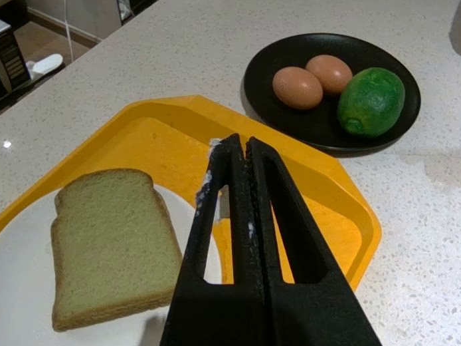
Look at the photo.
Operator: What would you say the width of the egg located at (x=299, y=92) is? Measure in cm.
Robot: 5.9
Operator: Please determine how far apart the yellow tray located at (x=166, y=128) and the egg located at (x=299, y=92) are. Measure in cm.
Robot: 15.4
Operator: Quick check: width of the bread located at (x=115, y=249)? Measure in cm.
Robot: 10.4
